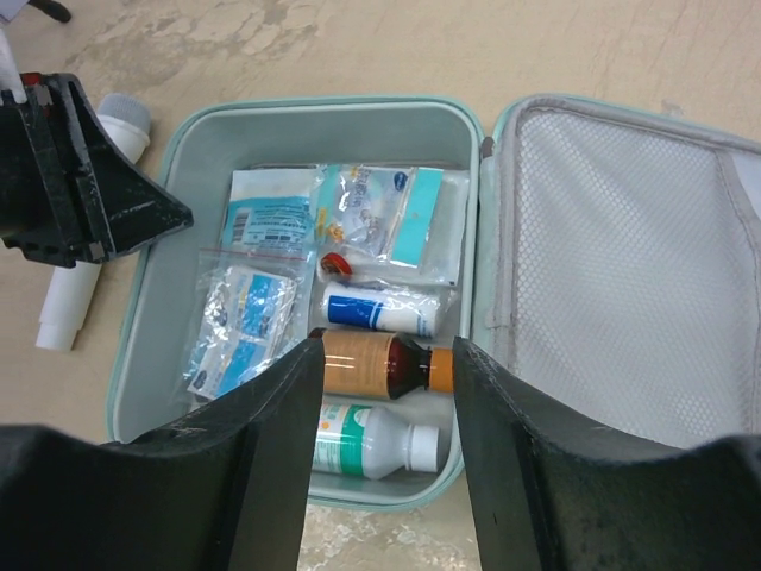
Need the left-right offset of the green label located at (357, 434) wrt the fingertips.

left by 1.9 centimetres

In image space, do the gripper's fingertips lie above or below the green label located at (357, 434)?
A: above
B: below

A

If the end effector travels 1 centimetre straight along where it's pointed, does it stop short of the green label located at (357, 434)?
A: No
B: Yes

B

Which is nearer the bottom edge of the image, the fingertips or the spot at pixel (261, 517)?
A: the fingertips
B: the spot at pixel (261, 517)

B

